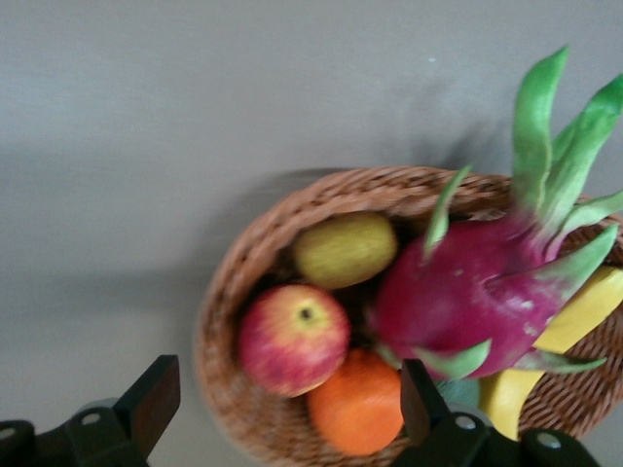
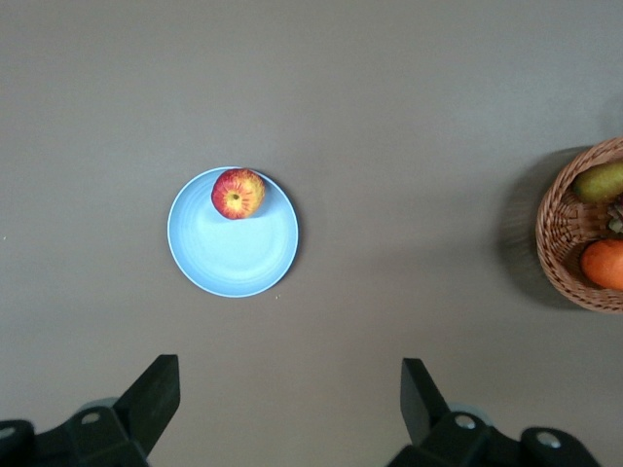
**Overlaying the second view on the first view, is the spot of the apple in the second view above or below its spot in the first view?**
Above.

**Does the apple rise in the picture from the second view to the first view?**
No.

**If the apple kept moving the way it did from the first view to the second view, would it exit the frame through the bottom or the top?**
The top.

